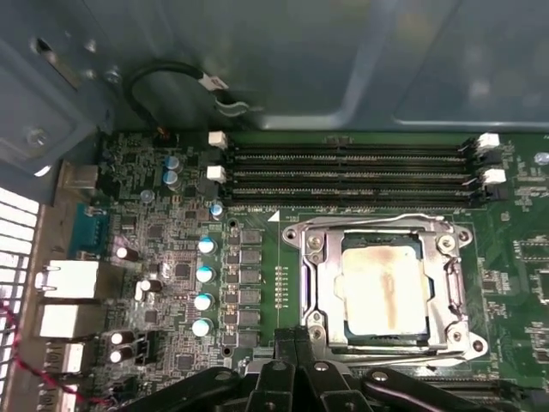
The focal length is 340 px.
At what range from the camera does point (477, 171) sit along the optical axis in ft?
0.598

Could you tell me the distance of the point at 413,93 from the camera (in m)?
0.169

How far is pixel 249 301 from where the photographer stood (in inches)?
6.75

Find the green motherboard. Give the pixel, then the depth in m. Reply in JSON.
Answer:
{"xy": [172, 267], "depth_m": 0.183}

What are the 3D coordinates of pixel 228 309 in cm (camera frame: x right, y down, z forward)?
(-2.3, 5.2, 17.6)

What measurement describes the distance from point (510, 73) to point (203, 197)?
0.162m

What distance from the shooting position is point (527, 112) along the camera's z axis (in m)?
0.183

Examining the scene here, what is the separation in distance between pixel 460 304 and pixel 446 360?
0.093 ft

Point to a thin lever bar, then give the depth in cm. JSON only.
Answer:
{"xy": [425, 358], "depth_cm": 16.6}

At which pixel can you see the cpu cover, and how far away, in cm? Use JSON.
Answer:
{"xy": [454, 287], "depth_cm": 17.3}

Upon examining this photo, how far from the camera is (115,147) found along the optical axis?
20.2cm

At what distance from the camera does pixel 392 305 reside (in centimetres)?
16.8

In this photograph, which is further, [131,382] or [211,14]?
[131,382]

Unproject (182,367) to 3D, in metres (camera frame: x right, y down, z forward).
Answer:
(-0.045, 0.079, 0.170)

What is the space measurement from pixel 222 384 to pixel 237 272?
0.083 m

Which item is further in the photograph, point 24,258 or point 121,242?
point 121,242

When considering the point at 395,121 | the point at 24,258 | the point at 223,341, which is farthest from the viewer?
the point at 395,121

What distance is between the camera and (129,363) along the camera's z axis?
16.9cm

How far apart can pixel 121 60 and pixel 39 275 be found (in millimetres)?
102

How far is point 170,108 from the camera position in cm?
18.1
